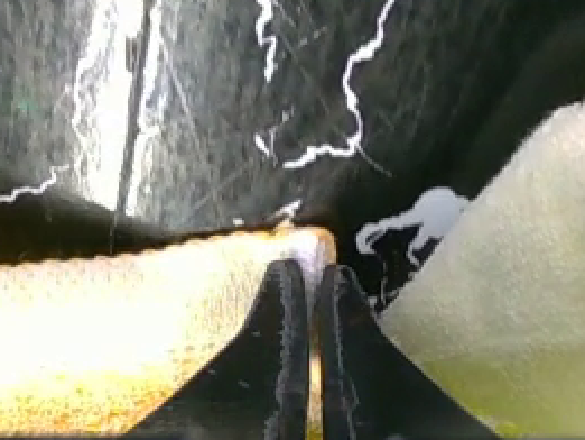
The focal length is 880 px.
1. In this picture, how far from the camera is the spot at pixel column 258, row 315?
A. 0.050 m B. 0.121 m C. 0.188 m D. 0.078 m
B.
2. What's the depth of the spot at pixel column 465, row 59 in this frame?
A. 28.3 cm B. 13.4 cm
B.
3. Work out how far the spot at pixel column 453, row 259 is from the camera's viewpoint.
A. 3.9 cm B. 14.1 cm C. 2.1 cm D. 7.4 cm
B.
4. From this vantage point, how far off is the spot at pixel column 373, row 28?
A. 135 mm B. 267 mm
A.
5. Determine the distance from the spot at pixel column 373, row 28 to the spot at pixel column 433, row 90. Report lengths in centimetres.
1.4 cm.
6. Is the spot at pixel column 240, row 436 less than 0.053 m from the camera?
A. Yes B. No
B.
